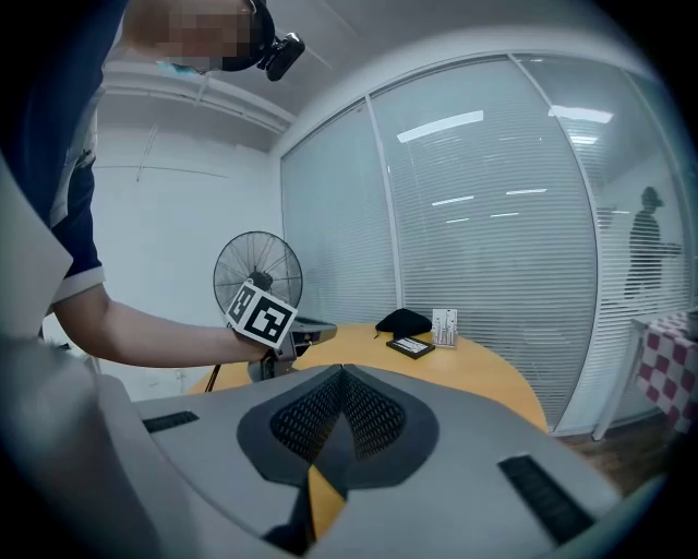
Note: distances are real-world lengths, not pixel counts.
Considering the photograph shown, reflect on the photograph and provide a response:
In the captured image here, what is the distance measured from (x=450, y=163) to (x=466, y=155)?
0.287 feet

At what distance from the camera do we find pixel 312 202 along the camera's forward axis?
47.63 inches

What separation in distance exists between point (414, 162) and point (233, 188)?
1509 mm

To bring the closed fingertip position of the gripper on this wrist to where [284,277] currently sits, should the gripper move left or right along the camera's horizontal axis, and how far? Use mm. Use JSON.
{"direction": "left", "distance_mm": 466}

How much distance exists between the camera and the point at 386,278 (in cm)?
93.5

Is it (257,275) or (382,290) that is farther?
(257,275)

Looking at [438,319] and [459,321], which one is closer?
[438,319]

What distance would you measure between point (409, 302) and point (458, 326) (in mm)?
283

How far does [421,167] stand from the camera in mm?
719

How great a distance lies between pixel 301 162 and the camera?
4.055 feet

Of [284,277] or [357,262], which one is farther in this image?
[284,277]

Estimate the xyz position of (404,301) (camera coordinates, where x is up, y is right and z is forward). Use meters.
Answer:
(-0.094, 0.324, 0.884)

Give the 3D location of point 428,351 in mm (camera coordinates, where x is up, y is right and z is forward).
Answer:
(-227, 284, 512)

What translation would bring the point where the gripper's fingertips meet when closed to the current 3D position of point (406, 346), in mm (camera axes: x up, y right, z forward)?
(-171, 227, 452)

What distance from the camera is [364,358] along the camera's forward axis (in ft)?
1.75

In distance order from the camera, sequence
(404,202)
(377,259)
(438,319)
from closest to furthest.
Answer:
(438,319), (404,202), (377,259)

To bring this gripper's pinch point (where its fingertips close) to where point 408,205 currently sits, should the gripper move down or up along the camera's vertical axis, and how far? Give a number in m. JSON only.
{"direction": "up", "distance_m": 0.475}

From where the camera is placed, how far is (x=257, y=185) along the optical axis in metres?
1.39

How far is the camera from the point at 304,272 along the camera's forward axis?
4.429 feet

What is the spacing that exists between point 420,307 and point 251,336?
2.707 ft

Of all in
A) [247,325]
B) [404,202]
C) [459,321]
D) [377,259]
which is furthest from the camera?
[377,259]

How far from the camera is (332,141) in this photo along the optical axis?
102.6 cm

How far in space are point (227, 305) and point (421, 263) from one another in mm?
1276

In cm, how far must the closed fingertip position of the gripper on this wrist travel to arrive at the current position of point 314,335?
18.1

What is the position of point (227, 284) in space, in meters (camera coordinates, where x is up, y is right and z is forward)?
(0.004, -0.844, 1.033)

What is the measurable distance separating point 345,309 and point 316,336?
86.4 centimetres

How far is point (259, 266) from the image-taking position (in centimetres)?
116.3
